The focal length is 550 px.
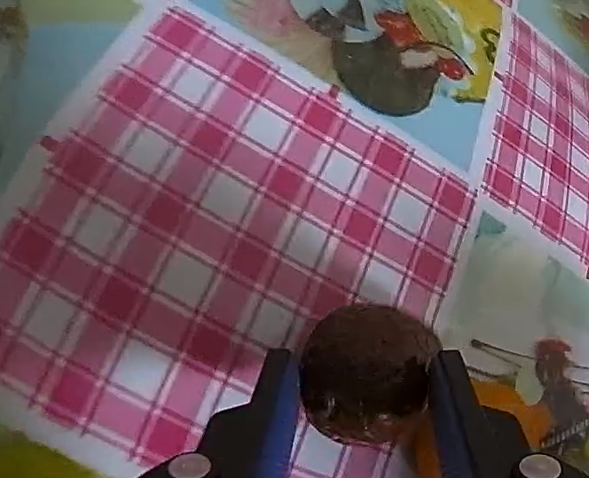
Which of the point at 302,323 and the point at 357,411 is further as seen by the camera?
the point at 302,323

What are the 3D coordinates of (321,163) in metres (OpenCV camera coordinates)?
(0.008, -0.023, 0.163)

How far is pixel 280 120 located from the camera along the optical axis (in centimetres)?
16.2

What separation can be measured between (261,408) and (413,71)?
0.142 meters

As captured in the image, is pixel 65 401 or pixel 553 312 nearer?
pixel 65 401

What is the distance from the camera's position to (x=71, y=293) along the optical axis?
0.415 ft

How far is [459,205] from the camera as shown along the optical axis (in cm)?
17.8

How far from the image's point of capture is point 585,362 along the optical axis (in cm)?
18.0

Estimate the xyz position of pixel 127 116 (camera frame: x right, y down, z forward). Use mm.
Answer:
(-47, -34, 145)

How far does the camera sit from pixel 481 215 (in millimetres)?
180

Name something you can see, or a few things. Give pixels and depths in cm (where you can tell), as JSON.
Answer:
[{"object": "dark brown round fruit", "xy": [368, 383], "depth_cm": 11.8}, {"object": "orange", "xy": [427, 460]}]

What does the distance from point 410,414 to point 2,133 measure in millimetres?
126

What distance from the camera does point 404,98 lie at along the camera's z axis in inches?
7.18

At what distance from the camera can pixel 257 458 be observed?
0.259ft

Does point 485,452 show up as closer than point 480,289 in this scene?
Yes

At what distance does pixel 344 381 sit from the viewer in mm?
119

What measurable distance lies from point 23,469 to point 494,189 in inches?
6.77

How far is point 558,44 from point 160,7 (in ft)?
0.671
